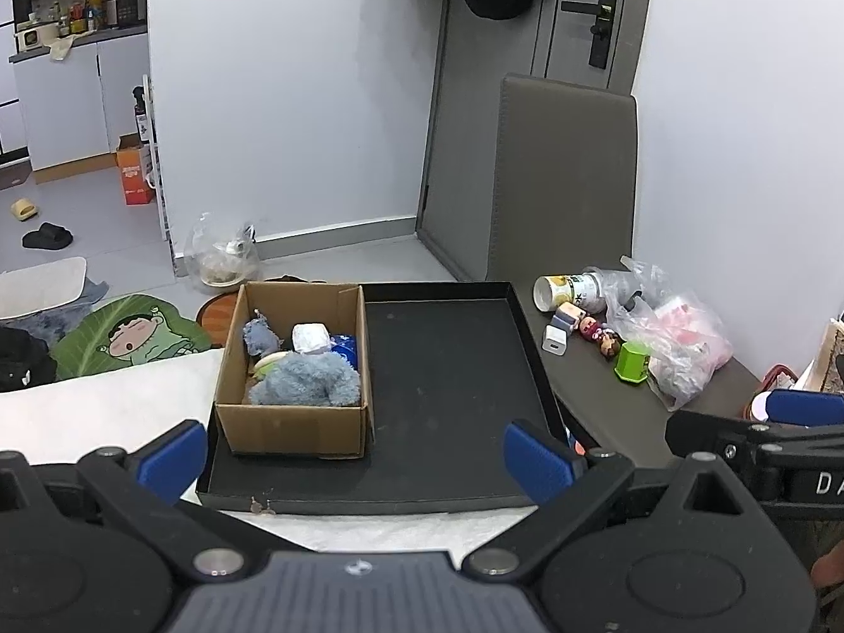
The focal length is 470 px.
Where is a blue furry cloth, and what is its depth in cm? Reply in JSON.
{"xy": [322, 379], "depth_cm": 46.6}
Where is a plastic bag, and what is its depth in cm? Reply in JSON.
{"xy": [687, 327], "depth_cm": 65.7}
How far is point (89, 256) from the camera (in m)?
1.566
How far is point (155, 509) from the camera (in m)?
0.072
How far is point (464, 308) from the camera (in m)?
0.686
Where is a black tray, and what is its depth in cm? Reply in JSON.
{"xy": [456, 365], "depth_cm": 60.7}
